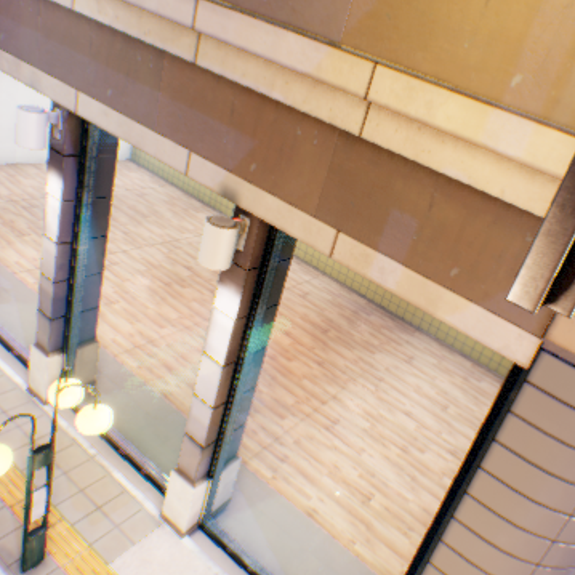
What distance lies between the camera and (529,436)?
3.46 meters

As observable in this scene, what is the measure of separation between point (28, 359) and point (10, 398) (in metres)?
0.76

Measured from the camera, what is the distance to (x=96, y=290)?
25.2 ft

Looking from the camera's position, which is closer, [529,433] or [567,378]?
[567,378]

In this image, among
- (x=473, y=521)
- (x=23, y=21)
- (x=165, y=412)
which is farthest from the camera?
(x=165, y=412)

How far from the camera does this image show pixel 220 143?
15.4 ft

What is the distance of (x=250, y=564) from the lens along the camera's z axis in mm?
6379

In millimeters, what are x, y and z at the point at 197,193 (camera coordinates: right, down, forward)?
(-2591, -2890, 15961)

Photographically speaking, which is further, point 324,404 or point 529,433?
point 324,404

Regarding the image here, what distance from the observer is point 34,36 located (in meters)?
6.04

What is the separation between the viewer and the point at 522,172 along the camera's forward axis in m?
2.99

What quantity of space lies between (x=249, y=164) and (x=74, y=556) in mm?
4757

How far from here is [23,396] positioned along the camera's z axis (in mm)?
8057

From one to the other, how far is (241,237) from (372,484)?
4.91m

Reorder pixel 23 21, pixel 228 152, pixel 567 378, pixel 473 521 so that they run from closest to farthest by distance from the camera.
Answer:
pixel 567 378 < pixel 473 521 < pixel 228 152 < pixel 23 21

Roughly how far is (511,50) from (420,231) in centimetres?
136

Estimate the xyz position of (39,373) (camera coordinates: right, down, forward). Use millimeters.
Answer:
(-3366, 1174, 7870)

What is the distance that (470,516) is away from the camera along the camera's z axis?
12.9ft

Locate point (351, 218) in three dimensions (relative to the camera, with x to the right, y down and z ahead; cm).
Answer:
(52, -55, 402)

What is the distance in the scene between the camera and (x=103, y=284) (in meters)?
11.0

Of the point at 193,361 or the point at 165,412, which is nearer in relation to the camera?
the point at 165,412

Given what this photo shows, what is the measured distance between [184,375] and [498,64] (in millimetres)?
7472

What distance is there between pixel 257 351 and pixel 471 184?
333cm
